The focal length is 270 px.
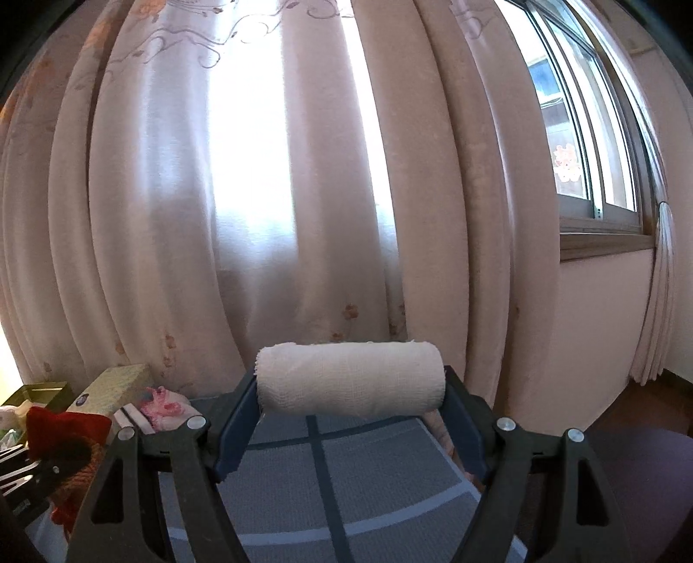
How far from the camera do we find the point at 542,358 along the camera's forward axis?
278 millimetres

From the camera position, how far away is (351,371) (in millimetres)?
98

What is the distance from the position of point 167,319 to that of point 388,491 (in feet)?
0.97

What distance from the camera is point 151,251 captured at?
23.5cm

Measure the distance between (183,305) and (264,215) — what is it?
14.0cm

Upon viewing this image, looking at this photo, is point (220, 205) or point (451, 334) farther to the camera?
point (220, 205)

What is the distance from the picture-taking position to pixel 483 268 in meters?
0.19

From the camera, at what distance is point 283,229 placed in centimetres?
27.9

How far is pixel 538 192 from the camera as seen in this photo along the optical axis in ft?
0.73

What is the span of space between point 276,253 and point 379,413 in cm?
22.8

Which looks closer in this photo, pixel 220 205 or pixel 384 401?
pixel 384 401

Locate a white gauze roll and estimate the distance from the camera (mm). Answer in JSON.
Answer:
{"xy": [351, 381], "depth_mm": 97}

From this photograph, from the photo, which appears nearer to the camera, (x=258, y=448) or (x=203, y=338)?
(x=258, y=448)

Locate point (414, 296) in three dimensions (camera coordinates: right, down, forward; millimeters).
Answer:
(55, -1, 226)

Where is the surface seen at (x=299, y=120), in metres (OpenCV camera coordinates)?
(-0.053, -0.187, 0.232)

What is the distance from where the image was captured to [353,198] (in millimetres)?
269

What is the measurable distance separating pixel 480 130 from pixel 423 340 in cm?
18.5

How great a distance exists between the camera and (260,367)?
100mm
